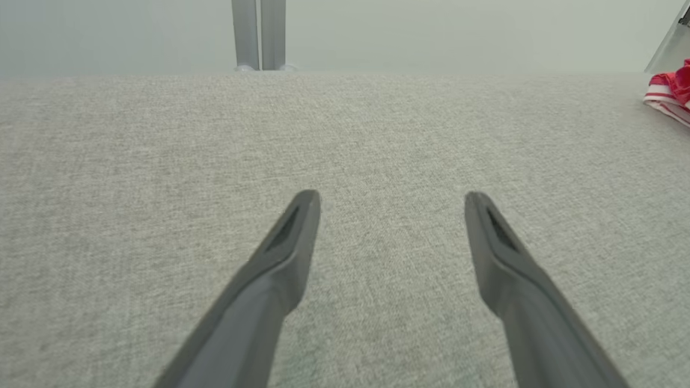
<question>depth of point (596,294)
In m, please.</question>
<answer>The picture puts point (596,294) at a depth of 0.145 metres.</answer>
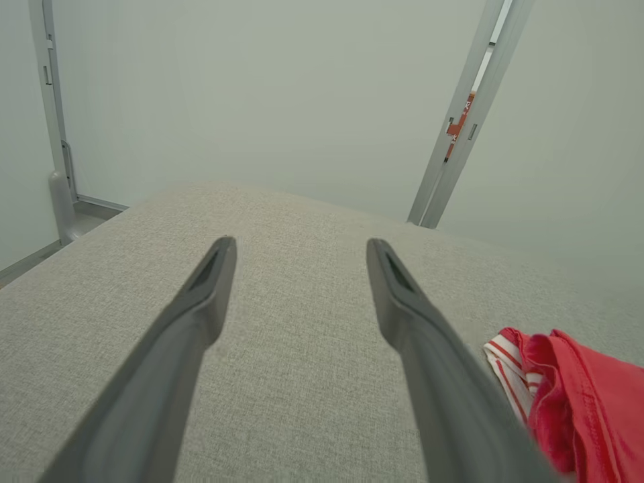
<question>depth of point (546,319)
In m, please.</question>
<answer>The picture puts point (546,319) at a depth of 0.364 metres.</answer>
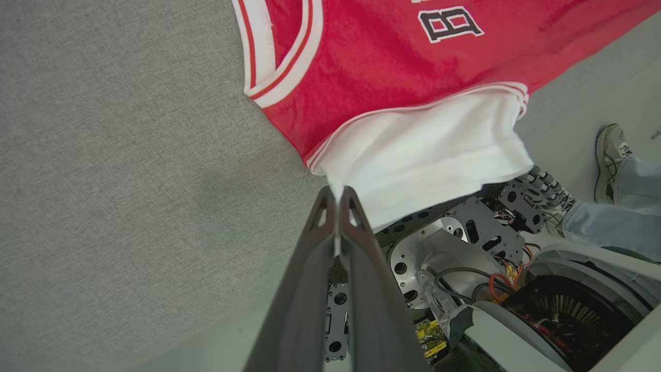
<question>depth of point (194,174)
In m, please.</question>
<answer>The picture puts point (194,174) at a depth of 0.197 metres.</answer>
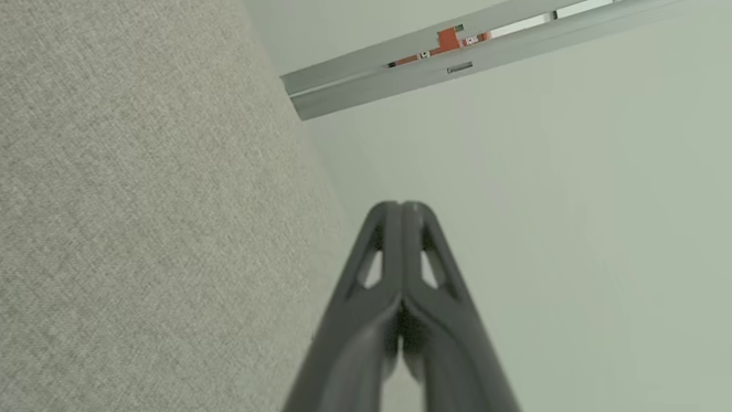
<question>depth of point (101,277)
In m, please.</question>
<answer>The picture puts point (101,277) at a depth of 0.206 metres.</answer>
